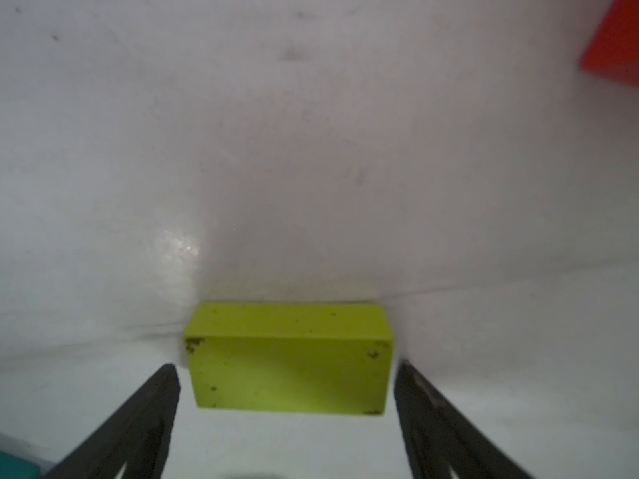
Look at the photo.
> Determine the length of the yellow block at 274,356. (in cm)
Roughly 5.9 cm.
